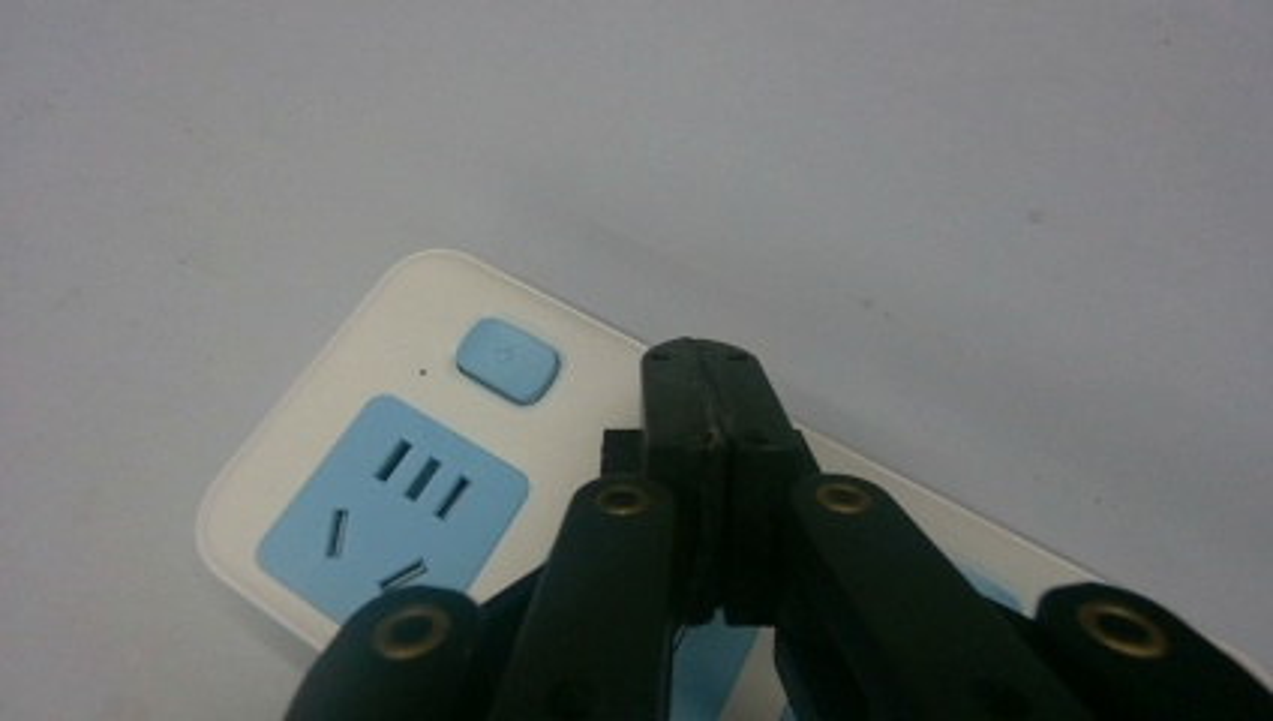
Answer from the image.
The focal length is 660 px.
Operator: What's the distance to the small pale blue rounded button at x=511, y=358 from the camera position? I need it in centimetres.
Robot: 11.6 cm
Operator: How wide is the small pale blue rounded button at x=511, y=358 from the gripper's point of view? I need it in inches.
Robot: 0.5 in
